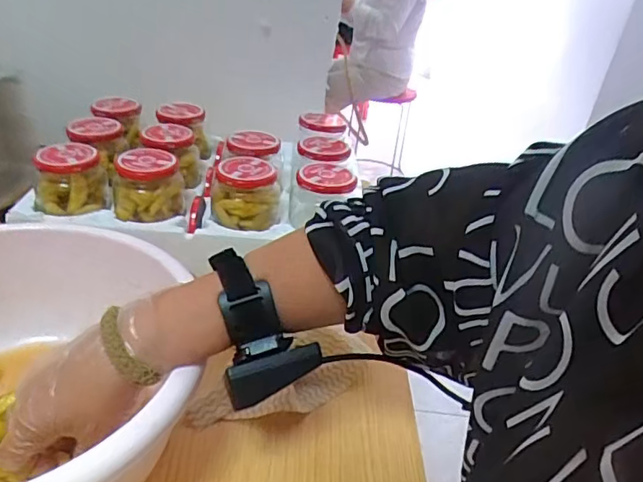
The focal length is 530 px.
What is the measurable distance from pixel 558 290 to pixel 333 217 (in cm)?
14.4

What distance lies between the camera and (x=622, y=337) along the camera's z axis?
0.751 ft

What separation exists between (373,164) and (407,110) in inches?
13.24

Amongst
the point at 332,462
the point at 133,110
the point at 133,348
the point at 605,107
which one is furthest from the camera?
the point at 605,107

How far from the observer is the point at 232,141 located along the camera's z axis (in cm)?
68.7

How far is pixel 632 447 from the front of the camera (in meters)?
0.201

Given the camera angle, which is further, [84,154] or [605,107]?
[605,107]

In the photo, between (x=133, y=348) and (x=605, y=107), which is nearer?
(x=133, y=348)

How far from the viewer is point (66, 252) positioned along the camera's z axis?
47.6 cm

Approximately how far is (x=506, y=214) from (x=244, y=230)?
35.5 cm

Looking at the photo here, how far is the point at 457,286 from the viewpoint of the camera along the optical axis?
32.7 centimetres

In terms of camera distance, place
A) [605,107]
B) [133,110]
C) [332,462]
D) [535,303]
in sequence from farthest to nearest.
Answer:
1. [605,107]
2. [133,110]
3. [332,462]
4. [535,303]

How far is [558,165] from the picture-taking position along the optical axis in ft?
0.932

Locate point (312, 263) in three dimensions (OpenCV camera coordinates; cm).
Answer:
(-0.7, 1.5, 35.7)

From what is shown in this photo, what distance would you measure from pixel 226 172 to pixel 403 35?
1.864 meters

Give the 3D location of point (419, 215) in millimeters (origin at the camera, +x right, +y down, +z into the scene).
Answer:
(63, -16, 344)

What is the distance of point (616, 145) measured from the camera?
27.2 centimetres

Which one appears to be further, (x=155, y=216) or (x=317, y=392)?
(x=155, y=216)

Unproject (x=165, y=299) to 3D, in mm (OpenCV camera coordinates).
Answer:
(-104, 39, 347)

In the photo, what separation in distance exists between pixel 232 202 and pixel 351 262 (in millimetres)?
273

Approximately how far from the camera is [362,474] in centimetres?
43.9

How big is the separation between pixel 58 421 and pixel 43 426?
0.039ft

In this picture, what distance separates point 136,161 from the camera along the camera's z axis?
0.597m
